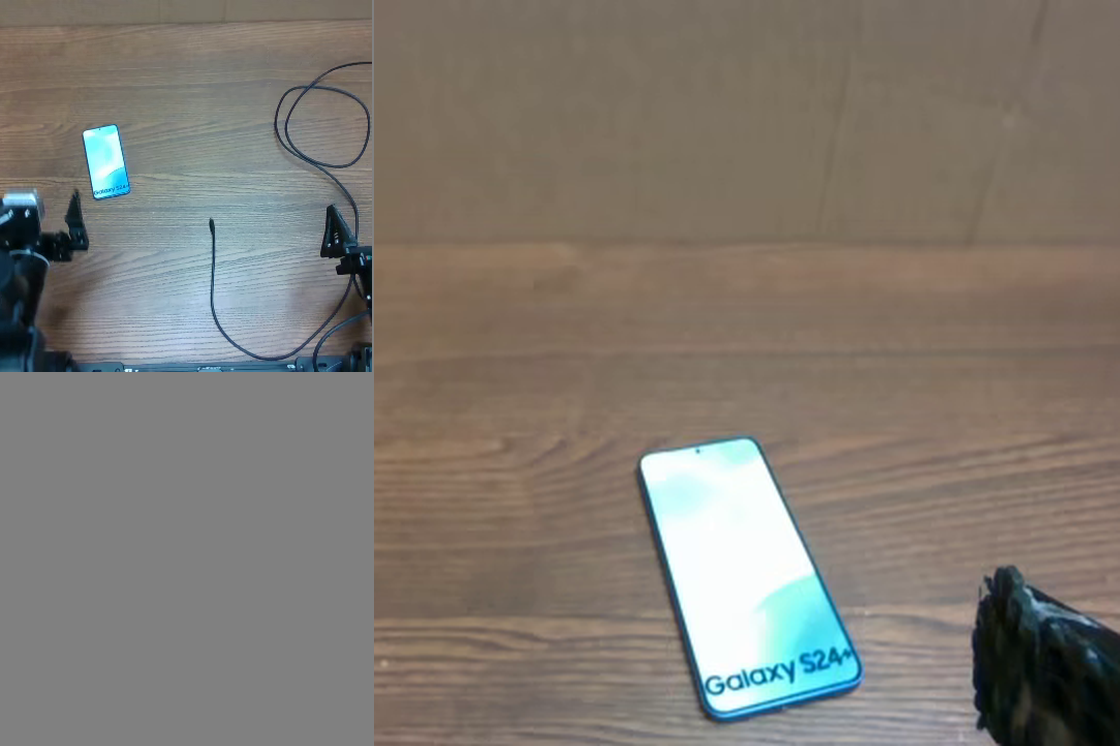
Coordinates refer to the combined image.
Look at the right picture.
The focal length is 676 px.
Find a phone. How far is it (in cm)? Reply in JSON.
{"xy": [745, 575], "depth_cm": 34.0}
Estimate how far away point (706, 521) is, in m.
0.365
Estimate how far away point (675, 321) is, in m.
0.521
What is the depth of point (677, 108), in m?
0.549
